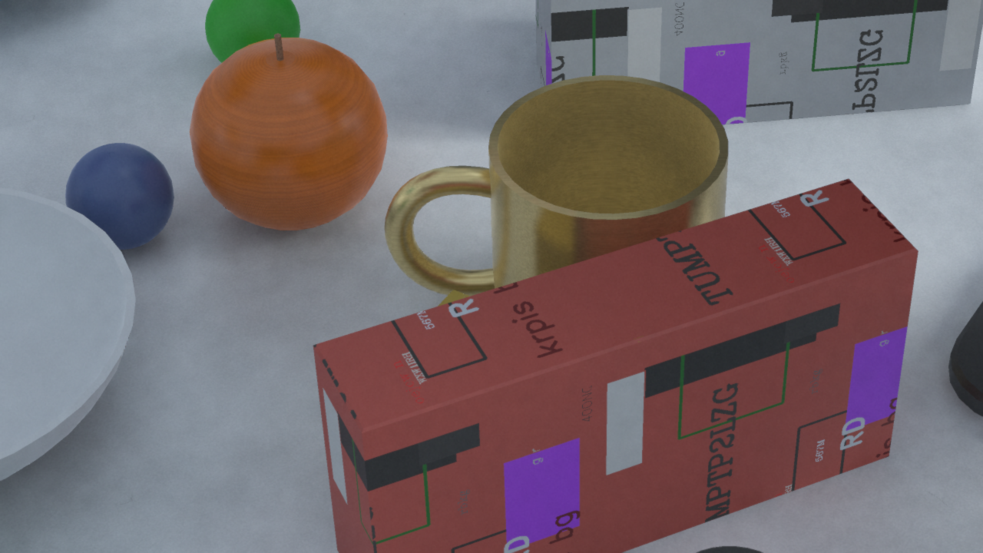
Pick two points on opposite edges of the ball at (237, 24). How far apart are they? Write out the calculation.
Real size ≈ 3.8 cm
Edge pixels: (206, 35), (294, 6)
Size in pixels = √((294 − 206)² + (35 − 6)²) = 93 px
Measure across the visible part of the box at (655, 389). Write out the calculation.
Real size ≈ 18.6 cm
Edge pixels: (330, 491), (909, 311)
Size in pixels = √((909 − 330)² + (491 − 311)²) = 606 px
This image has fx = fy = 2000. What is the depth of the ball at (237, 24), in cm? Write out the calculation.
Distance from the camera = focal length × real size / size in pixels = 2000 × 3.8 / 93 = 81.7 cm
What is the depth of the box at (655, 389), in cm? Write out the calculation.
Distance from the camera = focal length × real size / size in pixels = 2000 × 18.6 / 606 = 61.4 cm
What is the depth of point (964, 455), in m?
0.658
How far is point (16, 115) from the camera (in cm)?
81.9
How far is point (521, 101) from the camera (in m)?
0.682
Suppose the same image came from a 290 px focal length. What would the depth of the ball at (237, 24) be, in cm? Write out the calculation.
Distance from the camera = focal length × real size / size in pixels = 290 × 3.8 / 93 = 11.8 cm
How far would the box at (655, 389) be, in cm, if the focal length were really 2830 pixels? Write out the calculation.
Distance from the camera = focal length × real size / size in pixels = 2830 × 18.6 / 606 = 86.9 cm
